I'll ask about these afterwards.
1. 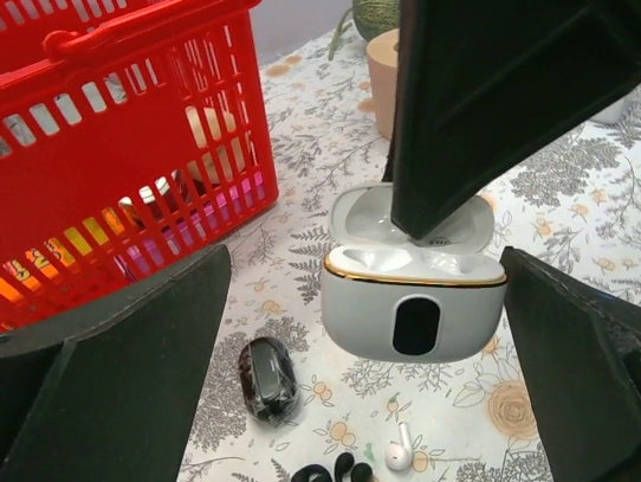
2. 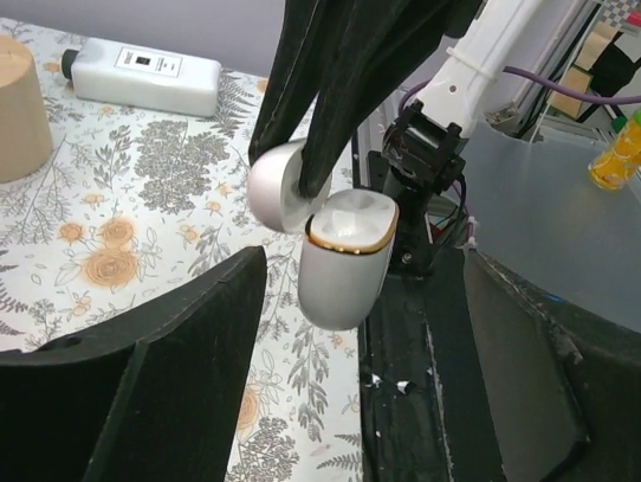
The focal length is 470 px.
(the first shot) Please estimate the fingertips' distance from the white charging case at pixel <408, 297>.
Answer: Approximately 2.7 centimetres
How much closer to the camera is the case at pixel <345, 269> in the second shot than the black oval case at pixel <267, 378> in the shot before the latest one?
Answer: 22.6 centimetres
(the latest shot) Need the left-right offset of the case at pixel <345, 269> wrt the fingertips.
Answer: 0.4 centimetres left
